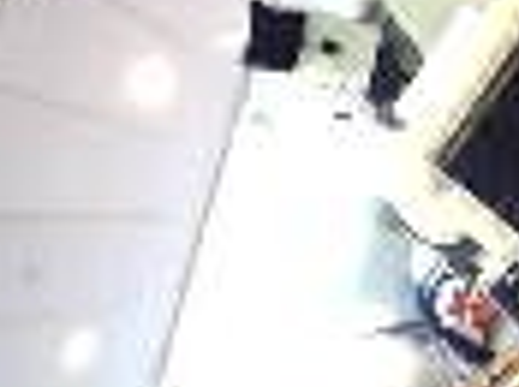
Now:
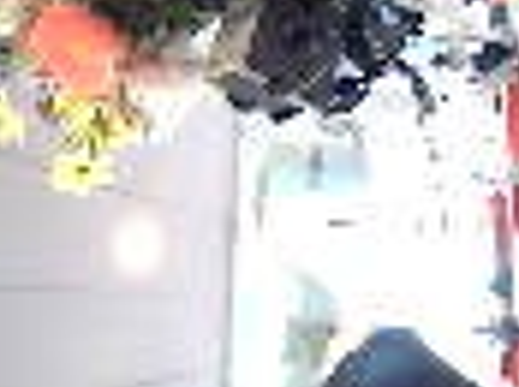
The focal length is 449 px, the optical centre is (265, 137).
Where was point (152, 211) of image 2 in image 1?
[166, 48]
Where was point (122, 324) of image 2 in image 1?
[117, 155]
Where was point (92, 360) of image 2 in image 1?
[81, 184]
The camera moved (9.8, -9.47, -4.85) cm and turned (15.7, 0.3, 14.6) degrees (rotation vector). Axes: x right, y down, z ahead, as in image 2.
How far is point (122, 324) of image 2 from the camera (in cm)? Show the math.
Match in image 1: (117, 155)
Lens distortion: too large to triangulate
Estimated depth ≈ 242.8 cm
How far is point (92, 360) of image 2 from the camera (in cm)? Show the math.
Match in image 1: (81, 184)
Lens distortion: too large to triangulate
Estimated depth ≈ 216.8 cm
